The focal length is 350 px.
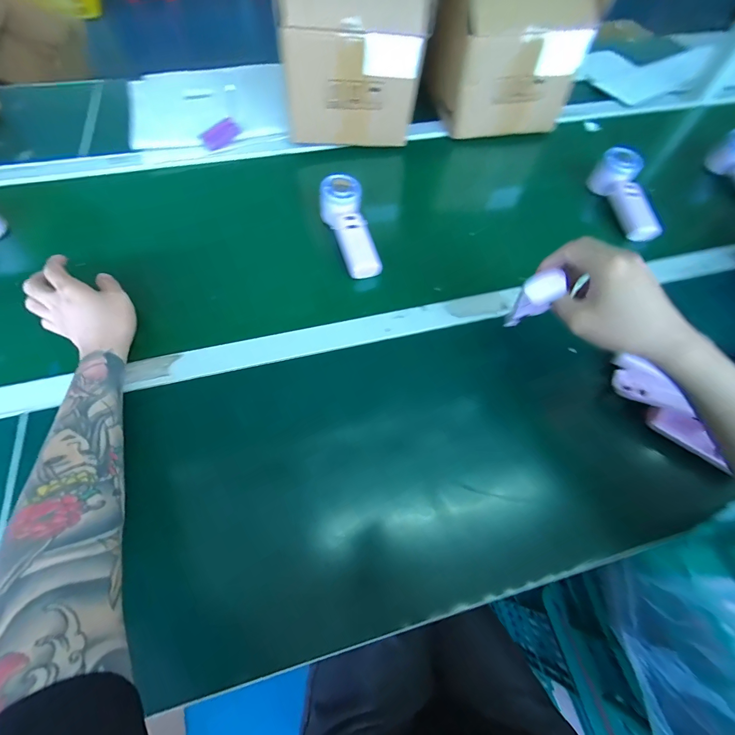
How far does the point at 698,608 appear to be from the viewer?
13.33 inches

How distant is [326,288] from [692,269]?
2.291ft

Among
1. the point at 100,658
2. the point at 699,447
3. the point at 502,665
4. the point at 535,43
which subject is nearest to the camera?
the point at 100,658

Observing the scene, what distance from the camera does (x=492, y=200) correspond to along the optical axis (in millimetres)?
811

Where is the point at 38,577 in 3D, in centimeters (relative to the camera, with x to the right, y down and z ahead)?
(-21.4, 13.7, 22.5)

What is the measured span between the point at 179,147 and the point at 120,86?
0.30 metres

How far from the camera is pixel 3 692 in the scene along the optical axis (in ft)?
0.59

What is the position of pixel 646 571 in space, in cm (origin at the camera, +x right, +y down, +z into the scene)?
(31.8, 23.3, 39.4)

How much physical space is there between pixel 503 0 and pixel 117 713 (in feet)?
3.64

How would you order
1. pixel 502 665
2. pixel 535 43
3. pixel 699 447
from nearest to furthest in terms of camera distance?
1. pixel 699 447
2. pixel 502 665
3. pixel 535 43

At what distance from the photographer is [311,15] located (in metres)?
0.57

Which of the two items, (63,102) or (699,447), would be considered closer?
(699,447)

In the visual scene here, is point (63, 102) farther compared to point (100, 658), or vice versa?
point (63, 102)

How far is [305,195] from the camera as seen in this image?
0.73m

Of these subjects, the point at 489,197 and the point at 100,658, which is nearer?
the point at 100,658

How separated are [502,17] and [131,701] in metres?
1.09

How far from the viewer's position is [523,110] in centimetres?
66.3

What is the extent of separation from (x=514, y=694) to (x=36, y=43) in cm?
173.6

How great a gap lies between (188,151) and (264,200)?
0.527 feet

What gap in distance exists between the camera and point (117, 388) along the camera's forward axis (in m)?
0.36

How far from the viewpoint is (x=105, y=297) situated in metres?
0.40

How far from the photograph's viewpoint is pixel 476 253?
0.93 m

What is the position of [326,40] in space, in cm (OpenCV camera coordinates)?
(-6.0, -47.5, 50.2)
